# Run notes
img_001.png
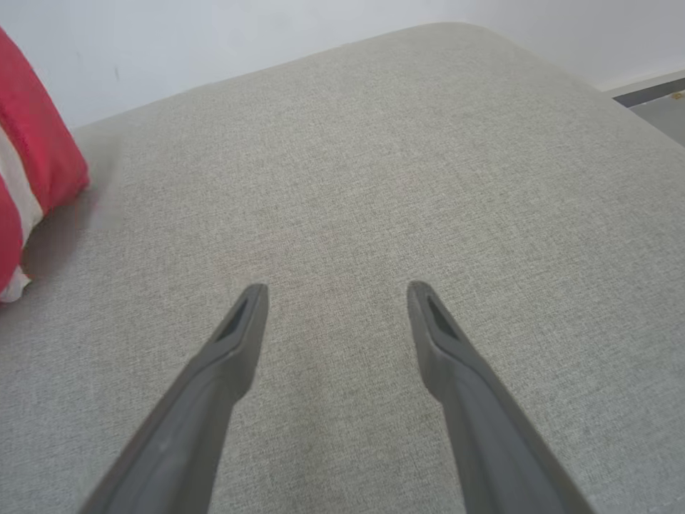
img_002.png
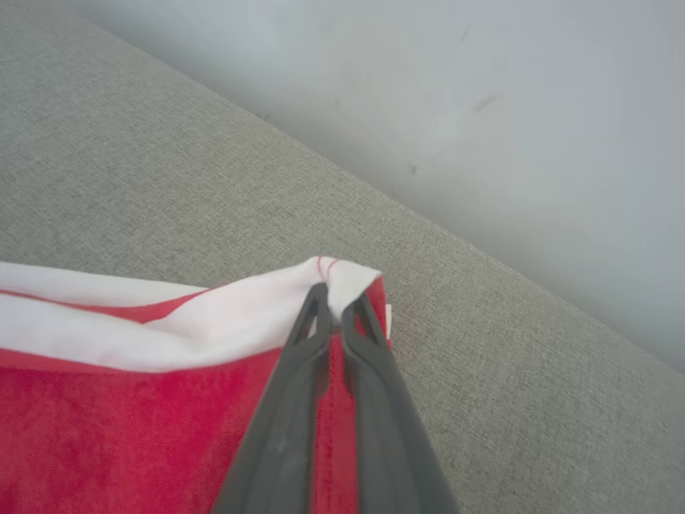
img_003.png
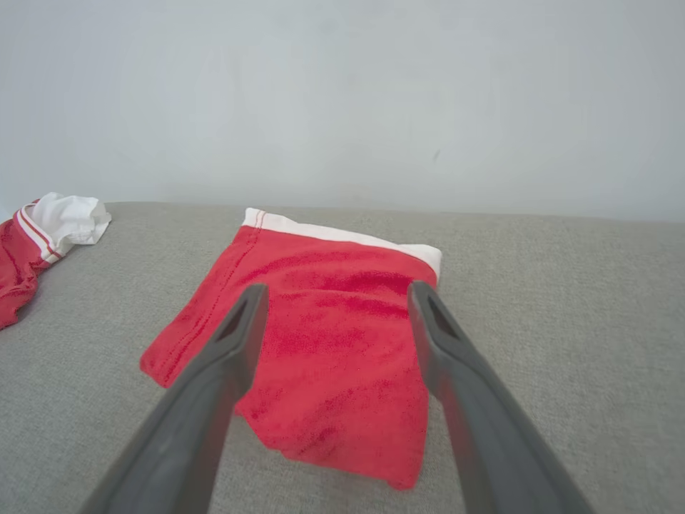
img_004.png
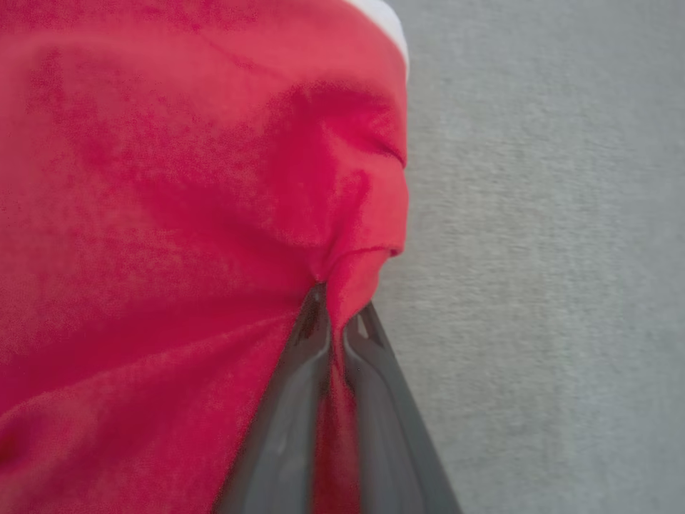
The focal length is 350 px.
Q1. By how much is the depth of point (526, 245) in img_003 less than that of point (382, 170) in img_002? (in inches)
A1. 2.4

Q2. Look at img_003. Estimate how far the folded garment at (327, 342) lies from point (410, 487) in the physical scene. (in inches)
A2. 3.2

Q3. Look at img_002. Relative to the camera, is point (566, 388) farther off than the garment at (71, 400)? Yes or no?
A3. yes

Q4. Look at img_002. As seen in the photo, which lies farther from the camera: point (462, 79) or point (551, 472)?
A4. point (462, 79)

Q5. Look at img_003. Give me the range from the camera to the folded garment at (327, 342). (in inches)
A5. 7.5

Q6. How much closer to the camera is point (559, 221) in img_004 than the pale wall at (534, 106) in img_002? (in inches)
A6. 4.6

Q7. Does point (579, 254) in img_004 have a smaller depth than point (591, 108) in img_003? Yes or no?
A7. yes

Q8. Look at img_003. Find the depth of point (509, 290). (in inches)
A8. 9.7

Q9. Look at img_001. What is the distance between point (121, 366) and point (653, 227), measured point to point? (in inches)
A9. 11.6

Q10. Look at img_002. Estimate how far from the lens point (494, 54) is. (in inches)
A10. 9.0

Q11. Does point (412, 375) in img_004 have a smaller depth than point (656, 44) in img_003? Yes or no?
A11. yes

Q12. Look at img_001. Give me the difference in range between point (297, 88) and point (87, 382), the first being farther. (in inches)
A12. 6.5

